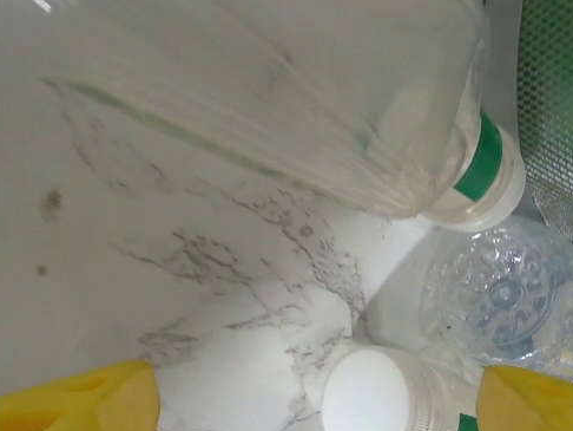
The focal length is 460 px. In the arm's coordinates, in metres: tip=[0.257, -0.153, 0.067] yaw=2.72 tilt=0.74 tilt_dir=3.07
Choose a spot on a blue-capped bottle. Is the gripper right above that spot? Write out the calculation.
Blue-capped bottle: pixel (512, 296)
Where the gripper would land: (192, 300)
Offset right in the picture ≈ 0.121 m
Offset up in the picture ≈ -0.018 m
Picture right, in the arm's axes = (cos(yaw), sin(yaw)) = (cos(2.72), sin(2.72)) = (-0.912, 0.409)
Picture up, in the arm's axes = (-sin(yaw), cos(yaw)) = (-0.409, -0.912)
Move = offset right × picture right + offset up × picture up = 0.121 × (-0.912, 0.409) + (-0.018) × (-0.409, -0.912) = (-0.103, 0.066) m
Target = tip + move = (0.257, -0.153) + (-0.103, 0.066) = (0.154, -0.087) m
Length of the move = √((-0.103)² + 0.066²) = 0.122 m
Lined up (within 0.02 m)? 0.122 ≥ 0.02, so no
